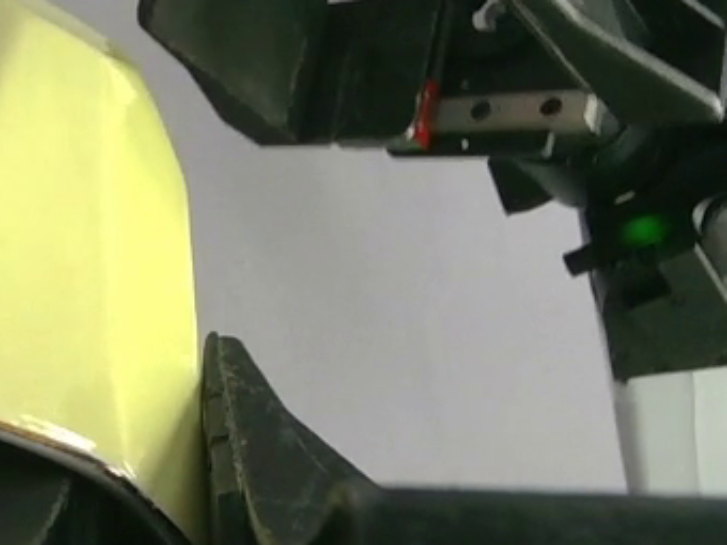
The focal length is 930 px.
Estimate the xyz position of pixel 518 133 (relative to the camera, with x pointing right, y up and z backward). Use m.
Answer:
(0.041, 0.039, -0.269)

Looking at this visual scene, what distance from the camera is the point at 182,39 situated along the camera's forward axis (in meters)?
0.238

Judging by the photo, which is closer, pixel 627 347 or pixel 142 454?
pixel 142 454

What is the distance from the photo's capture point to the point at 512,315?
0.821m

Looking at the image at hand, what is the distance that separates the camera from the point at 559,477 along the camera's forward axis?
0.868 m

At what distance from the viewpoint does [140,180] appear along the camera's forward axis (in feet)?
0.415

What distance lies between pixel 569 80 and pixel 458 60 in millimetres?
35

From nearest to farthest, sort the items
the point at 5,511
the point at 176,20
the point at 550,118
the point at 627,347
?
1. the point at 5,511
2. the point at 176,20
3. the point at 550,118
4. the point at 627,347

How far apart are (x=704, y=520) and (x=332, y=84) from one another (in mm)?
262

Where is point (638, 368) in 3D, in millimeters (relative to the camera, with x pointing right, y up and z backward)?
(105, -37, -394)

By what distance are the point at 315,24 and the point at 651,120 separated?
0.365ft

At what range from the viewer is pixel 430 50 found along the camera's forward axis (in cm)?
27.9

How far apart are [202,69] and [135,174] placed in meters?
0.129

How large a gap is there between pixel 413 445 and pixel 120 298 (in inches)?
30.99

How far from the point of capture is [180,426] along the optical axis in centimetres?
10.1

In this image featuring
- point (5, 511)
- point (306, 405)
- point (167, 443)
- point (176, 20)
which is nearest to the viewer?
point (5, 511)

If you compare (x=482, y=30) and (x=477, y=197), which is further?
(x=477, y=197)

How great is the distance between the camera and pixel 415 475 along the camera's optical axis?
88.3 cm

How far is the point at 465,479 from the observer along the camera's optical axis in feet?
2.884

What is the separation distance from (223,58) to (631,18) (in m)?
0.102

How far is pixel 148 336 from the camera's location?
0.106 meters

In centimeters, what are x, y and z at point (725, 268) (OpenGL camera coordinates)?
(13.0, 0.2, -37.3)

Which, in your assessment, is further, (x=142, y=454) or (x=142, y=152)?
(x=142, y=152)
